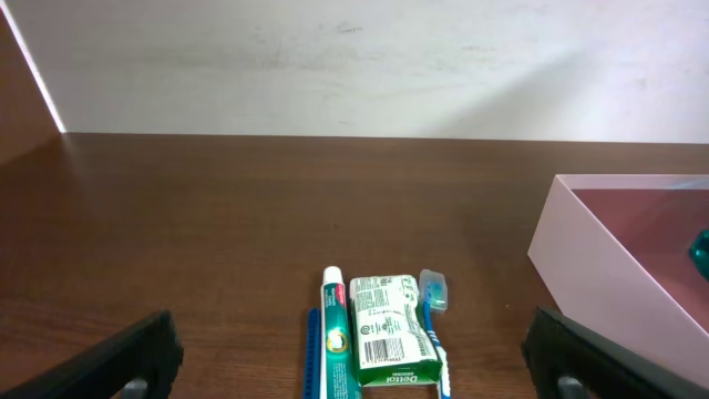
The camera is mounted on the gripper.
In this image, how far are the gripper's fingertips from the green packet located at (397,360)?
around 0.158 meters
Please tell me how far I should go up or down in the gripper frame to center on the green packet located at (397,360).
0.125 meters down
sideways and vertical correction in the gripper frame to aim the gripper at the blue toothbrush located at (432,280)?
0.069 meters to the right, 0.133 meters down
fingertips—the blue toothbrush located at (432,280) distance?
around 0.239 meters
